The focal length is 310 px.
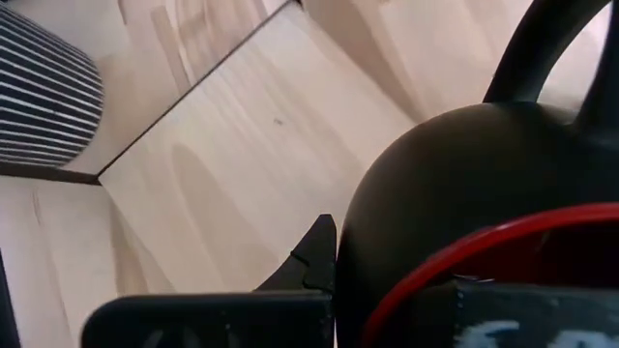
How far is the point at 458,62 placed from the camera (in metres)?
0.25

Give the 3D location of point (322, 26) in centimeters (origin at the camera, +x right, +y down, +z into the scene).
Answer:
(0.6, -12.7, 26.9)

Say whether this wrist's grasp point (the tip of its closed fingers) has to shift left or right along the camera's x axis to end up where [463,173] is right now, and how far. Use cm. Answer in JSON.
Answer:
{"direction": "right", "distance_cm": 2.2}

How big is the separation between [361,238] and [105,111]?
0.30m

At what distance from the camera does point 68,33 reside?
0.31 m

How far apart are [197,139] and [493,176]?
8.03 inches

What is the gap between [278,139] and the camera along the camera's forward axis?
217mm

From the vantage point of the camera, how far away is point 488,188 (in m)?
0.06

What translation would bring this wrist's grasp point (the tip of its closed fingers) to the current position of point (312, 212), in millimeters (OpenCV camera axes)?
(-12, 6, 99)

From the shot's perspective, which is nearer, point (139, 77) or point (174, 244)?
point (174, 244)

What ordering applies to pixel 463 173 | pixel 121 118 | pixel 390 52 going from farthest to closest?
pixel 121 118
pixel 390 52
pixel 463 173

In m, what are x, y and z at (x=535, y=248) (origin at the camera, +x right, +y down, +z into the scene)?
(0.073, 0.025, 0.104)

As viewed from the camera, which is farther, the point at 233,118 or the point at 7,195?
the point at 7,195

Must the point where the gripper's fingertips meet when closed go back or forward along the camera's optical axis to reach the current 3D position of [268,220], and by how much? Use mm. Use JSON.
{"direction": "forward", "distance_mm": 103}

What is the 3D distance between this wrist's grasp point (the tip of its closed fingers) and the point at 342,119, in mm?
116

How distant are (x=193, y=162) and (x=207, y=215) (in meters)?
0.04

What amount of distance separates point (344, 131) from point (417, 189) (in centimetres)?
14.0

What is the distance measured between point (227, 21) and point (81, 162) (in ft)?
0.62

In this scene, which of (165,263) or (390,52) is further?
(390,52)

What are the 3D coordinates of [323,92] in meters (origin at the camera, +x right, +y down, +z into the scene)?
(0.006, -0.057, 0.215)

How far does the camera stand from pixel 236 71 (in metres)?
0.23

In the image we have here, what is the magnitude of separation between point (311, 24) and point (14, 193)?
32.1 cm

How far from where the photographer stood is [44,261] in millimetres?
287

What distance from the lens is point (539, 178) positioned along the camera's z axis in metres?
0.06

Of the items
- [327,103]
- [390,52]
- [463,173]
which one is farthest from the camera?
[390,52]

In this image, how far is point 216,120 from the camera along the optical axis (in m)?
0.23

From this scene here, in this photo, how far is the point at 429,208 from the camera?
6.7 cm
